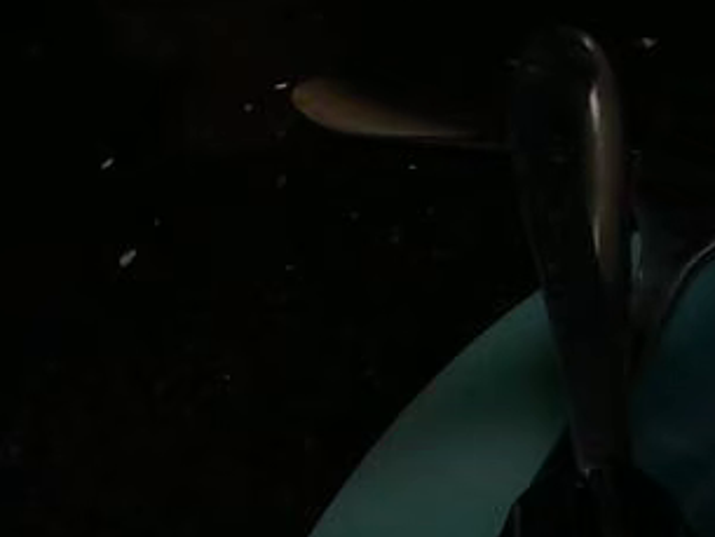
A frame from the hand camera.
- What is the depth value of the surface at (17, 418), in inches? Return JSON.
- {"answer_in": 7.3}
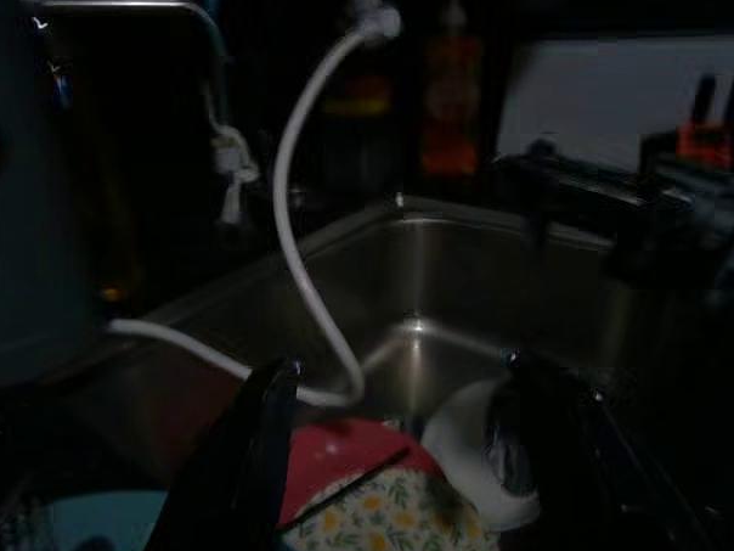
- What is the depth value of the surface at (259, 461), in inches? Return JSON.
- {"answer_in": 3.1}
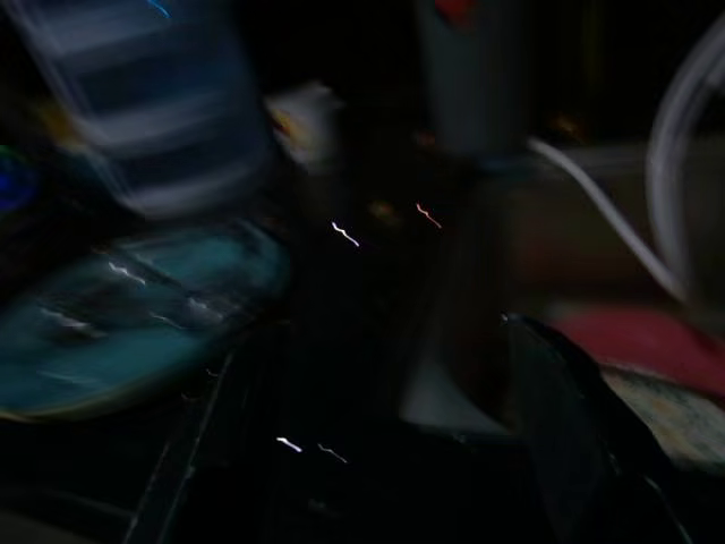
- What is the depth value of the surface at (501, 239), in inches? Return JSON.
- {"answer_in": 19.6}
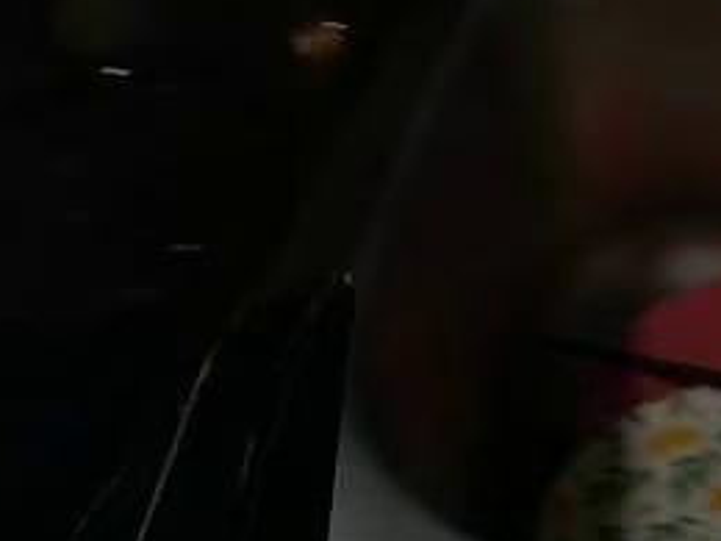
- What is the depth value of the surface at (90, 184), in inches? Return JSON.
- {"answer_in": 12.4}
